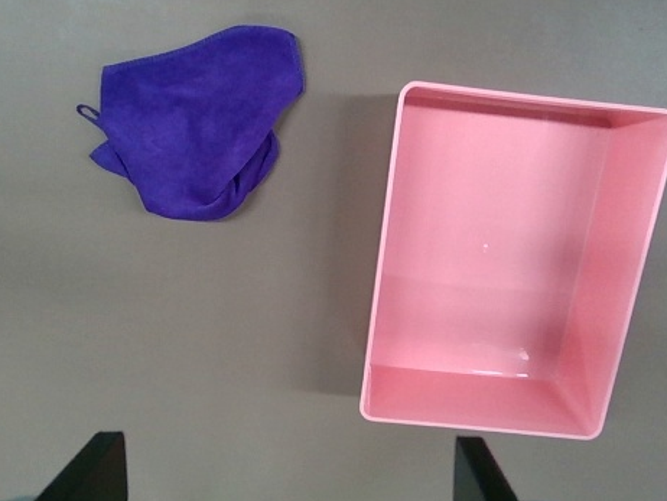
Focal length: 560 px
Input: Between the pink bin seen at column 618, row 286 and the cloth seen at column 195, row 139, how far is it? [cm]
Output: Approx. 44.0 cm.
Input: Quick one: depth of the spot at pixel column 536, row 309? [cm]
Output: Approx. 62.0 cm.
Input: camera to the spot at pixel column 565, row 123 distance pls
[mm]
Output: Approx. 566 mm.
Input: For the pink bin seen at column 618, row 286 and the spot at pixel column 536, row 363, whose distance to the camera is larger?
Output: The spot at pixel column 536, row 363.
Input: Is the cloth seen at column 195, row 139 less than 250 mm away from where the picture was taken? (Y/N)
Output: N.
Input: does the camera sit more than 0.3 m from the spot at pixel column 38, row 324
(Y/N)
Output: Y.
